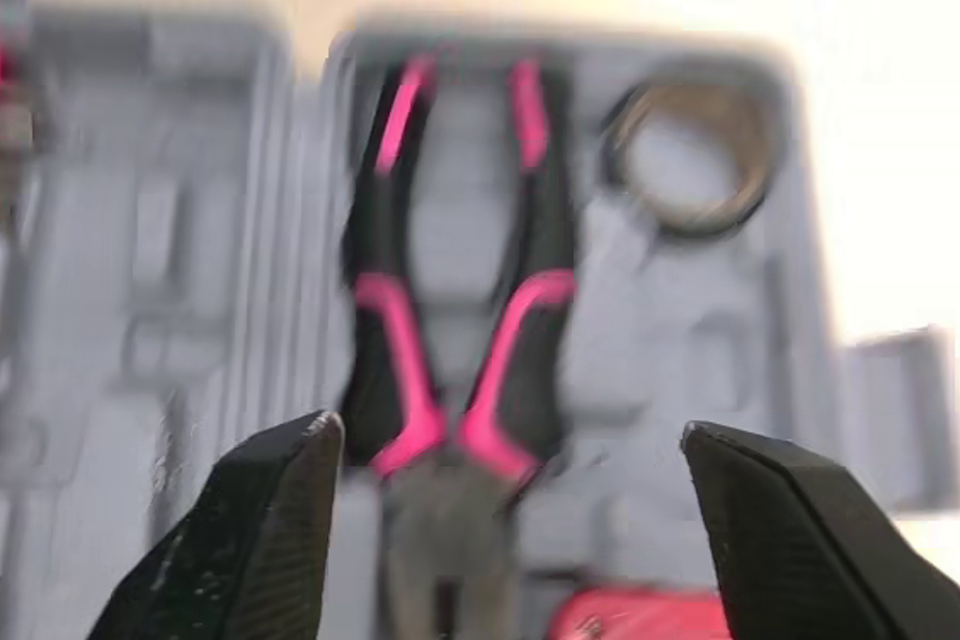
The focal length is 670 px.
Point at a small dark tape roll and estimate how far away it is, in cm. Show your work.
Position in the image: (727, 113)
Opposite edges: (605, 152), (771, 167)
Apparent size = sqrt((771 - 605)**2 + (167 - 152)**2) = 167 px
Physical size ~ 4.3 cm
Distance = focal length * physical size / apparent size = 670 * 4.3 / 167 = 17.3 cm
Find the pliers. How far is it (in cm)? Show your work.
Position in the image: (455, 482)
Opposite edges: (343, 405), (559, 409)
Apparent size = sqrt((559 - 343)**2 + (409 - 405)**2) = 216 px
Physical size ~ 4.7 cm
Distance = focal length * physical size / apparent size = 670 * 4.7 / 216 = 14.6 cm
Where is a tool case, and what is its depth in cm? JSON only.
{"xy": [155, 315], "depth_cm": 15.1}
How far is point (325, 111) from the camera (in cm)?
16.0
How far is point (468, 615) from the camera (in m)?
0.14
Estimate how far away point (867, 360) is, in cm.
14.8
